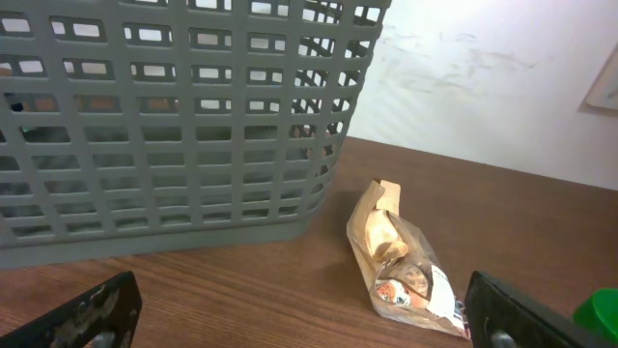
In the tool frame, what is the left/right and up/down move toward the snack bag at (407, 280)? 8.4cm to the right, 12.0cm down
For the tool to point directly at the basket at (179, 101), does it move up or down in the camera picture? Up
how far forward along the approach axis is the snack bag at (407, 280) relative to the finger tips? 13.0cm
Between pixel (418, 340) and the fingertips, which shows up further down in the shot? Pixel (418, 340)
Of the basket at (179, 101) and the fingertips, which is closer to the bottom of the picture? The fingertips
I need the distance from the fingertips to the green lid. 24.4cm
